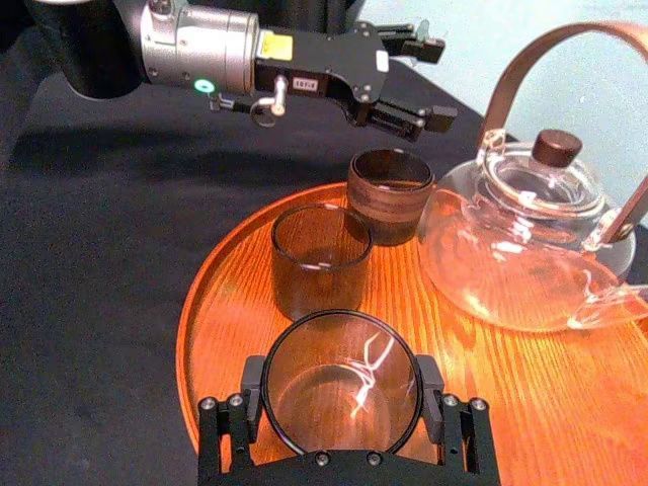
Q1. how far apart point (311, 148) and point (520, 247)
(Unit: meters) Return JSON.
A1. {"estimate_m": 0.293}

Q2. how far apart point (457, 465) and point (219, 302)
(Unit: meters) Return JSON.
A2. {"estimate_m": 0.194}

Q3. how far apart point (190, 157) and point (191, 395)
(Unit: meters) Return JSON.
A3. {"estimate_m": 0.296}

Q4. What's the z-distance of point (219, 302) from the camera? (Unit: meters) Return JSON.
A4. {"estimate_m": 0.285}

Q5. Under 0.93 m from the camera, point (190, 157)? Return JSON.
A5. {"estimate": true}

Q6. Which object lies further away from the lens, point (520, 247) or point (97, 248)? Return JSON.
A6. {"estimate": "point (97, 248)"}

